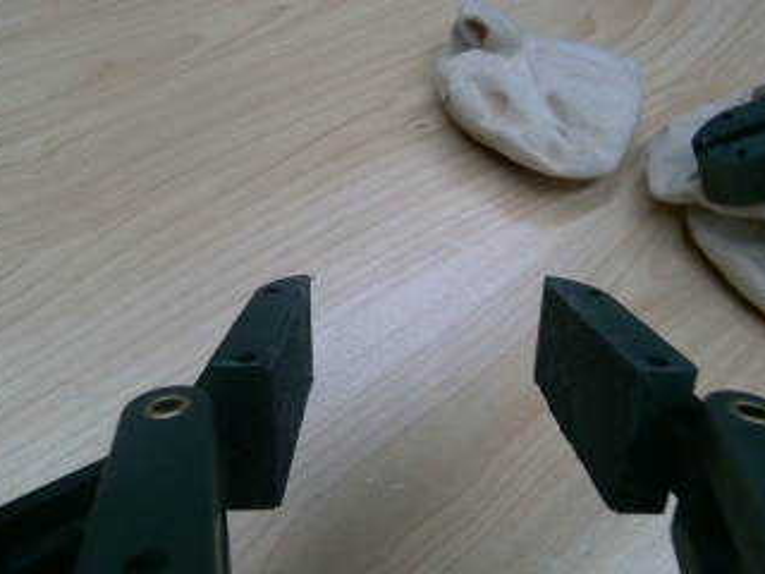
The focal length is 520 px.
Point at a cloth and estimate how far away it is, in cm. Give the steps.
Position in the image: (541, 94)
Edge pixels: (441, 60), (631, 132)
Size in the image = sqrt((631 - 441)**2 + (132 - 60)**2) = 203 px
Actual size ~ 8.0 cm
Depth = focal length * actual size / size in the image = 520 * 8.0 / 203 = 20.5 cm
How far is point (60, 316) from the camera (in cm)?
16.4
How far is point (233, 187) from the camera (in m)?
0.198
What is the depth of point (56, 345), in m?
0.158
